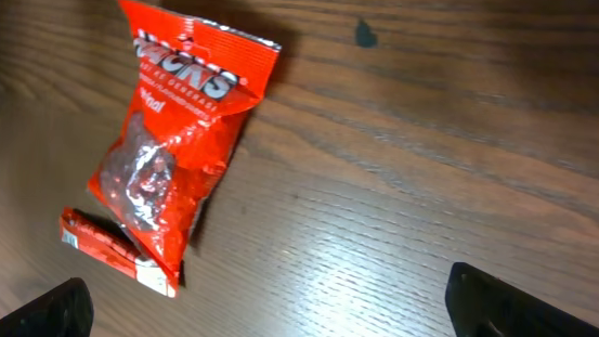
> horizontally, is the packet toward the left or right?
left
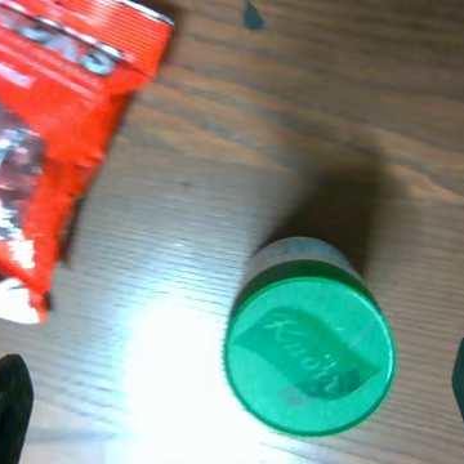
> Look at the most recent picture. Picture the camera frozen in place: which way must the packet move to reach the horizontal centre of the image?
right
